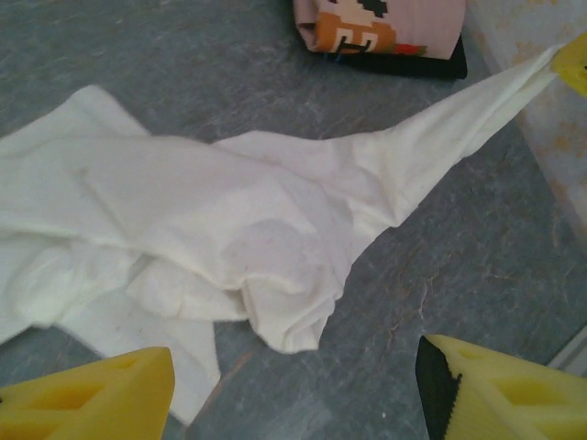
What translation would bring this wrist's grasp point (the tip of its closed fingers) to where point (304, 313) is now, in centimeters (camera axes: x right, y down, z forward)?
(1.1, 3.9, 19.4)

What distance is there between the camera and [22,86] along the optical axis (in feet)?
0.979

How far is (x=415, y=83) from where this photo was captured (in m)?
0.491

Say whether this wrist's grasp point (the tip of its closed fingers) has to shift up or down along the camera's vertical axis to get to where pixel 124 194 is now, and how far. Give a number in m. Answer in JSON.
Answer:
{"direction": "up", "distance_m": 0.054}

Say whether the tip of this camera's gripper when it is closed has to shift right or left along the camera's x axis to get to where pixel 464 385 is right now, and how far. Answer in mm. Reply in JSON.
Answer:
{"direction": "right", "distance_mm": 32}

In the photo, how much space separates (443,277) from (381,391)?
0.153 m

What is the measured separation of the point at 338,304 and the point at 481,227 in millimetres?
241

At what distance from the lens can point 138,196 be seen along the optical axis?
0.267 metres

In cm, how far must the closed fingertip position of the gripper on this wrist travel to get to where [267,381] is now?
24.6

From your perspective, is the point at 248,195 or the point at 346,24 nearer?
the point at 248,195

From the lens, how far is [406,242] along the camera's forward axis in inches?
16.31

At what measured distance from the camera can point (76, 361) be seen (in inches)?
10.42

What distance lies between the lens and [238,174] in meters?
0.298

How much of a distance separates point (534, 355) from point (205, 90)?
0.502 m

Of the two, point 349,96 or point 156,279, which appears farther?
point 349,96

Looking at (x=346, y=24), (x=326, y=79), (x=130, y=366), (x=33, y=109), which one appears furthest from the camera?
(x=326, y=79)

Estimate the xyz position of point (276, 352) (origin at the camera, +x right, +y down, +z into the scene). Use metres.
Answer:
(-0.011, 0.119, 0.324)

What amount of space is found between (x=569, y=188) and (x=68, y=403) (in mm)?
703

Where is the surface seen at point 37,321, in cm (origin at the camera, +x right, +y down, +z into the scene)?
(-17.9, 7.1, 25.4)

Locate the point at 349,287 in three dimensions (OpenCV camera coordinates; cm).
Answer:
(6.2, 6.8, 37.1)

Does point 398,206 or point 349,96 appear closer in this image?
point 398,206

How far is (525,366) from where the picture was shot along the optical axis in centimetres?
7.2

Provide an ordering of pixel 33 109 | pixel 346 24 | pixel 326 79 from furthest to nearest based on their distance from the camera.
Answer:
pixel 326 79
pixel 346 24
pixel 33 109

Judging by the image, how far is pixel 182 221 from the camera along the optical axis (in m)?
0.270

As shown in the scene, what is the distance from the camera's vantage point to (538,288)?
48.5cm

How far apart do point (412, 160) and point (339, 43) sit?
0.519 ft

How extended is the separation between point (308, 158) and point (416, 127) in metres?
0.112
